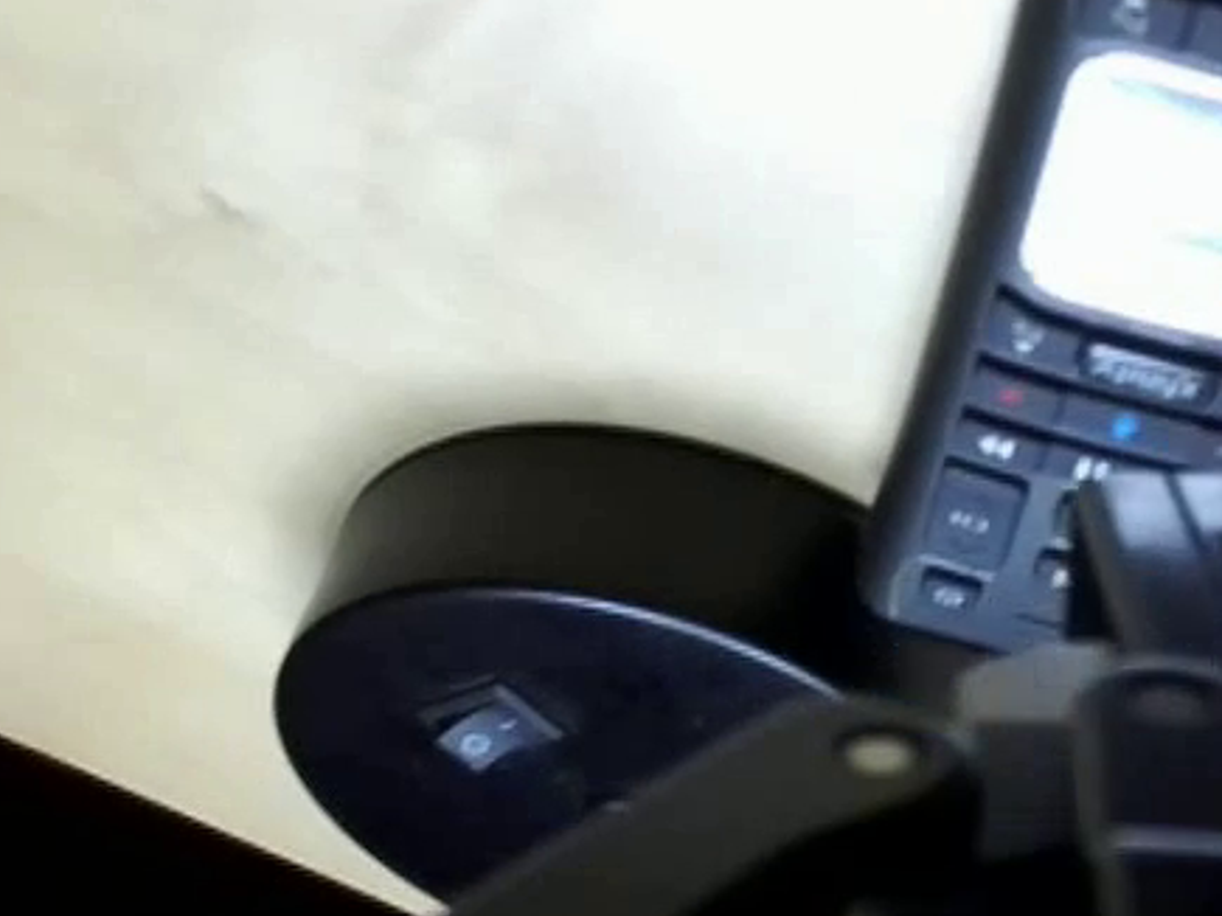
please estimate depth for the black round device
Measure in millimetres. About 292 mm.
